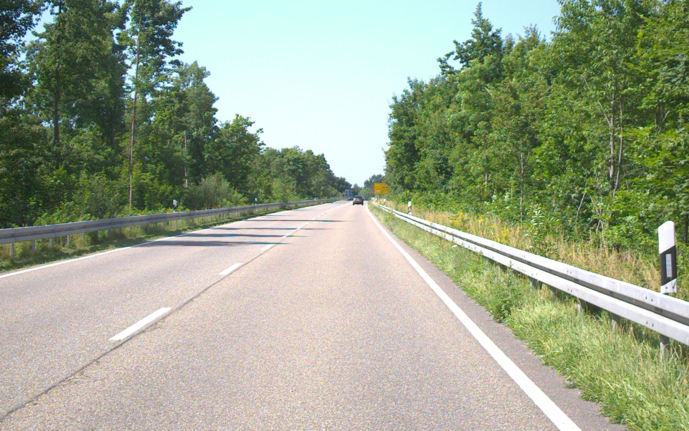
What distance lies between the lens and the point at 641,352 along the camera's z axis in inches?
438

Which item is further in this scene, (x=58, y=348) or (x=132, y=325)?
(x=132, y=325)

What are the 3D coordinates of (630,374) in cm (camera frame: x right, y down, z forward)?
(208, 115, 1008)

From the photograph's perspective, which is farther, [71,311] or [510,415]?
[71,311]

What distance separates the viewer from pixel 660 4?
28.2 m

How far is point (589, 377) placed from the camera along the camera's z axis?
1104cm

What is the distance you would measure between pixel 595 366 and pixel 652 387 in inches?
66.8

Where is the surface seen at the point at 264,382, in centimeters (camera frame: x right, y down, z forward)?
(-65, 134, 1122)

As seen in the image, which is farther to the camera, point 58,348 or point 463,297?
point 463,297

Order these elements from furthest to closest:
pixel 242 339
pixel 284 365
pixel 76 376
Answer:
pixel 242 339, pixel 284 365, pixel 76 376

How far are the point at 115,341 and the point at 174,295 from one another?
20.1 ft

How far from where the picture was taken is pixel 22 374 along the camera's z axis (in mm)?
11629

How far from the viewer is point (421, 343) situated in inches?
561

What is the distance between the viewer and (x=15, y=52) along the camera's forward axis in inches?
1615

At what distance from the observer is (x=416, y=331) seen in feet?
51.0

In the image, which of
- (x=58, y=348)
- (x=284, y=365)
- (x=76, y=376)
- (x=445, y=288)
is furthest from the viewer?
(x=445, y=288)

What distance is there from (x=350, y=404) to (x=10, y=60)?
31718 millimetres

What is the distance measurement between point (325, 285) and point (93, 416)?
44.3 ft

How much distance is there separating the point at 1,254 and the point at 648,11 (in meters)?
15.2

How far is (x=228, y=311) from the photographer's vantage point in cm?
1809

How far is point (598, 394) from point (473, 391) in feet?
3.41

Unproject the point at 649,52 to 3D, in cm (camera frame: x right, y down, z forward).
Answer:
(674, -357, 3064)

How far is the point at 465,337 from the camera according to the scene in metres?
15.0
